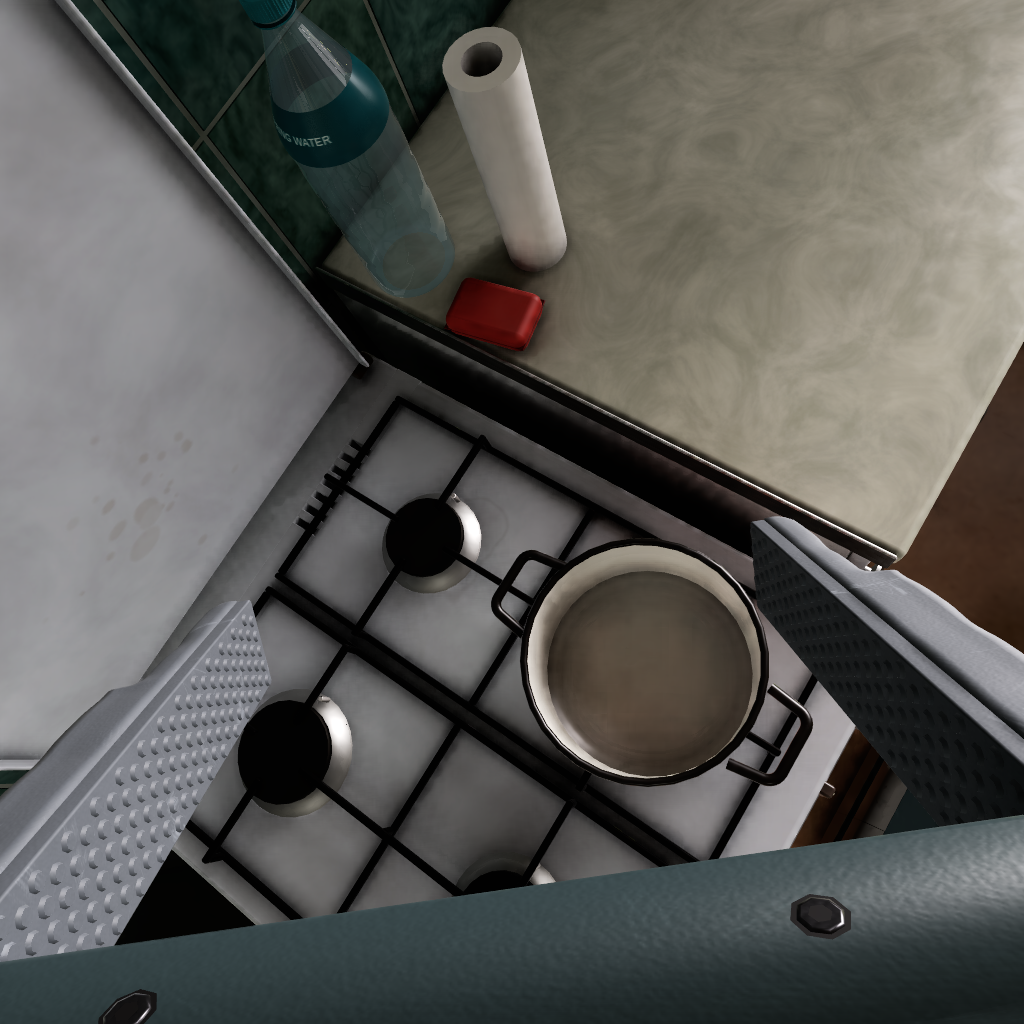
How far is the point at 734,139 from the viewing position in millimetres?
785

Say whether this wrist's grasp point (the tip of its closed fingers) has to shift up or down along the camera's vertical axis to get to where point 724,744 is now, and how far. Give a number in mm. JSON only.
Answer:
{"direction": "down", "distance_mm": 156}

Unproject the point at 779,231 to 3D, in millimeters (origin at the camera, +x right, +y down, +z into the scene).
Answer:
(251, -263, 746)

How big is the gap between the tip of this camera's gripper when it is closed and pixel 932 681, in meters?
0.110

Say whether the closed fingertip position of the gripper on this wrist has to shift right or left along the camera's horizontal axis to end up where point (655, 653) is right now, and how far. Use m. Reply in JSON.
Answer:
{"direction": "right", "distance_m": 0.120}

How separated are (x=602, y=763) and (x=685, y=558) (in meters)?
0.177

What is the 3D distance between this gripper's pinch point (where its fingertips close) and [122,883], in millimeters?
106

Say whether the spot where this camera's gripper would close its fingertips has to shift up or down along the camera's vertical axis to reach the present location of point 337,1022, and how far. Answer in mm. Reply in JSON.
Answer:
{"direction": "down", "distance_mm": 17}

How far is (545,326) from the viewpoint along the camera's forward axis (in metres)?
0.769

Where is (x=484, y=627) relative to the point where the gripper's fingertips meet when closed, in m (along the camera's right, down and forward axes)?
(-0.024, 0.082, 0.523)

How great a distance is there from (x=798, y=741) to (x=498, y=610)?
0.229m

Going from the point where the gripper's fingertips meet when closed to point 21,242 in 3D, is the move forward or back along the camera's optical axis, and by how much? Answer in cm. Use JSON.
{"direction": "forward", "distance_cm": 26.7}

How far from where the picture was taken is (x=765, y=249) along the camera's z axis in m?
0.743

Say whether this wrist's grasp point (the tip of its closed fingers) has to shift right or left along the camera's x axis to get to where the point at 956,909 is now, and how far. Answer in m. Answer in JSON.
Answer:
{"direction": "right", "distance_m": 0.037}

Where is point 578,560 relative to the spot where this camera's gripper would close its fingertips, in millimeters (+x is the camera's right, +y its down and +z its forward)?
(51, 12, 380)

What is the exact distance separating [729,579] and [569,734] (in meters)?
0.189

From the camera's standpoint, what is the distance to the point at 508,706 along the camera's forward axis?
705 millimetres

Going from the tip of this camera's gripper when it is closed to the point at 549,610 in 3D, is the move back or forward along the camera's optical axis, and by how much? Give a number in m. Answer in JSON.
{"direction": "forward", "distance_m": 0.413}

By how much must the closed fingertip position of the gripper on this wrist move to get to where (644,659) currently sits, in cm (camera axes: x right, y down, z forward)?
(11.1, 9.8, 44.7)

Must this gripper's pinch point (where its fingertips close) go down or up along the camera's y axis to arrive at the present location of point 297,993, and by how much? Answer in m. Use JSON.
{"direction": "down", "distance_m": 0.016}
